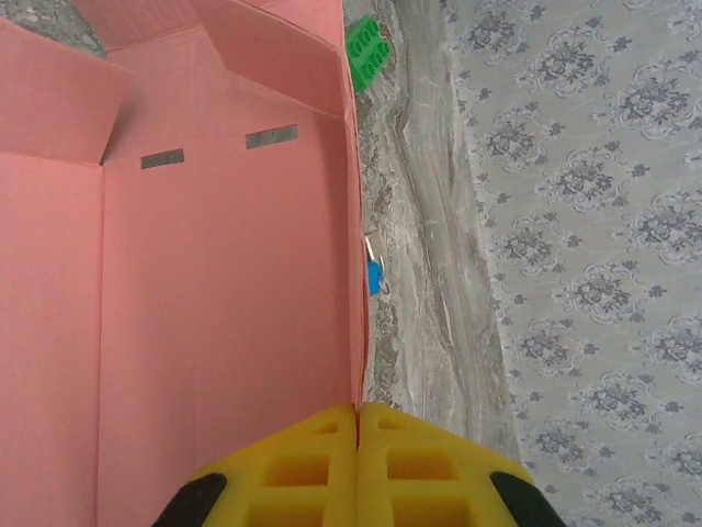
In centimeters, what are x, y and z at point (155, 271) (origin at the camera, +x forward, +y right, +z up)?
(14.5, -6.7, -0.3)

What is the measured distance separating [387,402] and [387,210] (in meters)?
0.14

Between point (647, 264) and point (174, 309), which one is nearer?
point (174, 309)

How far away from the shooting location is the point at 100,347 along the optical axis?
0.15 m

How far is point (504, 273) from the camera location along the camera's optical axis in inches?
19.35

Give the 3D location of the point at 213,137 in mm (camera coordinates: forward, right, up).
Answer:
(143, -46, 42)

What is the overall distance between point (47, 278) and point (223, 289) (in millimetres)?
56

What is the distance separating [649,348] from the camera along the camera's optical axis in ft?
1.37

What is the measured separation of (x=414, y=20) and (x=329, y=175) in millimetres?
328

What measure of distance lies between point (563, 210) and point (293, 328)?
400 millimetres

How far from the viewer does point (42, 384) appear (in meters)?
0.13

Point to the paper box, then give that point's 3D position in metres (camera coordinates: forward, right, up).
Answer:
(221, 276), at (0.138, -0.042, -0.004)

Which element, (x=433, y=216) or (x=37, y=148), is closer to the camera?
(x=37, y=148)

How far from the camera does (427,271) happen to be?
1.178 ft

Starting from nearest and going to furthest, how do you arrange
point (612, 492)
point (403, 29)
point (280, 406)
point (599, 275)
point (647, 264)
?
1. point (280, 406)
2. point (403, 29)
3. point (647, 264)
4. point (599, 275)
5. point (612, 492)

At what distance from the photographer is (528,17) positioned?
0.43 metres

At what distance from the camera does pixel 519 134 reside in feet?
1.49

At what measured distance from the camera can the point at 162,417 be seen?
0.14 m
